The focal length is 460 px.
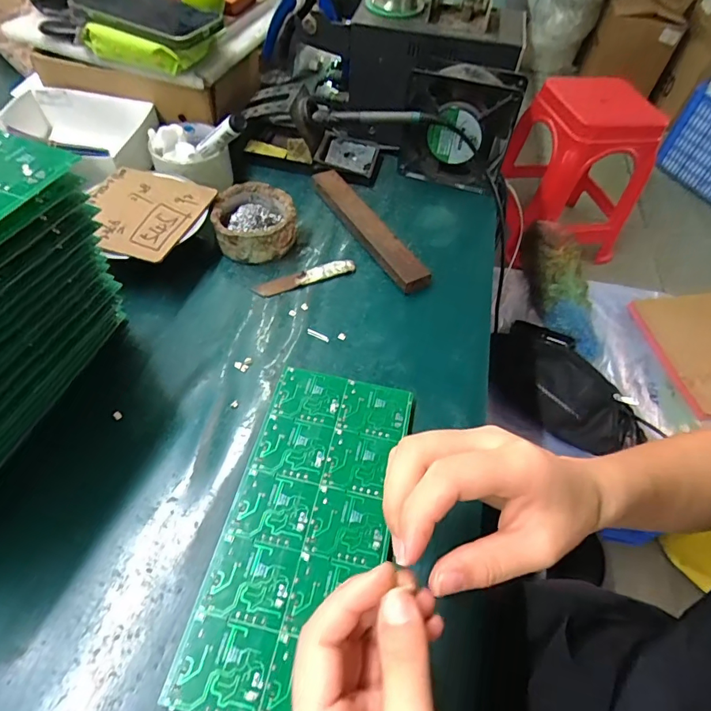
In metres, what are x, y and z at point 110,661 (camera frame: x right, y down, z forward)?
(-0.138, 0.173, 0.259)

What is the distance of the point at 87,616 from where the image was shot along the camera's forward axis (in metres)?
0.272

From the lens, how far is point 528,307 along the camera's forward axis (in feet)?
3.085

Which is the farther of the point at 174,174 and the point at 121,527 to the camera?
the point at 174,174

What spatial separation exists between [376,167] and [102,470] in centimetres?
46.1

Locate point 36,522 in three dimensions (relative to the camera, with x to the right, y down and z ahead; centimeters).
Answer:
(-20.8, 10.9, 29.8)

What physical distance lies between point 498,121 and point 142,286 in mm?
410

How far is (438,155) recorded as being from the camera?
54.3cm

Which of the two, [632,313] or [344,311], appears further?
[632,313]

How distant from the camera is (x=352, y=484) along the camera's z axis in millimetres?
320

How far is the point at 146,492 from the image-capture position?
0.317 metres

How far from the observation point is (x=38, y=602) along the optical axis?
0.274 meters

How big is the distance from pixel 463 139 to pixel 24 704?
58.5 centimetres

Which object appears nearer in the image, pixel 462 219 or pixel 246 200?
pixel 246 200

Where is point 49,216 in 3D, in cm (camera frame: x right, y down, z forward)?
(-17.8, -8.1, 26.7)

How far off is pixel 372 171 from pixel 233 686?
1.713ft

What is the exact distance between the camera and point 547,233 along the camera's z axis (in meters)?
1.055

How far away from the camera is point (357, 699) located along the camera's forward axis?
200mm

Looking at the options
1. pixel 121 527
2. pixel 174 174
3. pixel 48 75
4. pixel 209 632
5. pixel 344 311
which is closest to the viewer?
pixel 209 632

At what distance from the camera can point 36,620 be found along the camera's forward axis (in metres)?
0.268

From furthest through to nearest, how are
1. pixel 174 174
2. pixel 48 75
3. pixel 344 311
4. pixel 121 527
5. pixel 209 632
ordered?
pixel 48 75
pixel 174 174
pixel 344 311
pixel 121 527
pixel 209 632

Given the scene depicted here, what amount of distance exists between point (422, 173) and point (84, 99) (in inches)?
16.35

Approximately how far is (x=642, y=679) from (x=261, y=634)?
0.944ft
